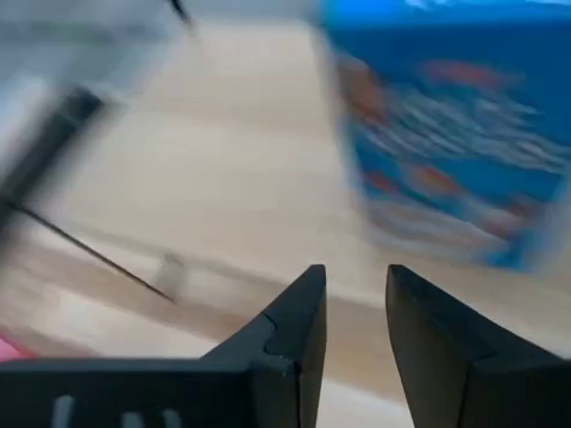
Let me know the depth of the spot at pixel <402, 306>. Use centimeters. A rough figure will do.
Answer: 8 cm
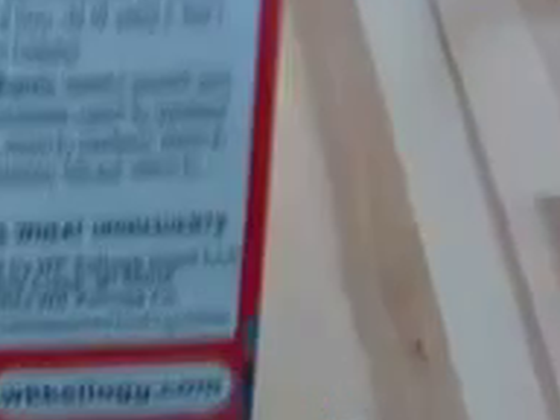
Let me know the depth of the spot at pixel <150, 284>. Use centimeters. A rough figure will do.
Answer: 10 cm
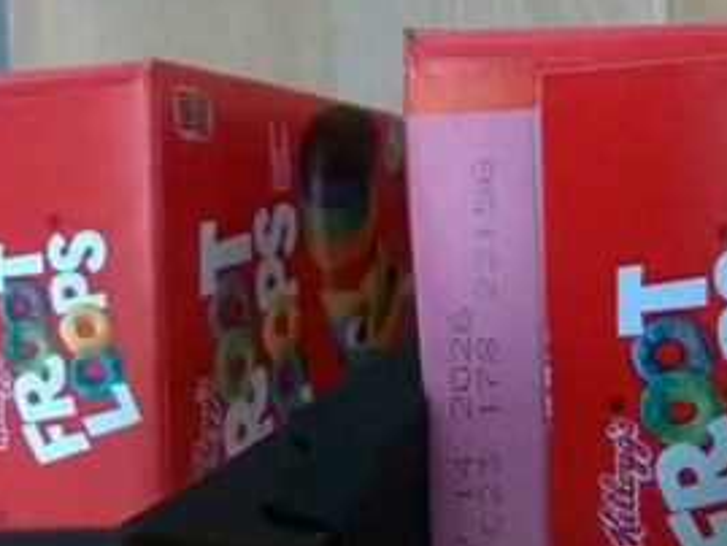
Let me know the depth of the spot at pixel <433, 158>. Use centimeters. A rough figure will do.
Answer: 8 cm
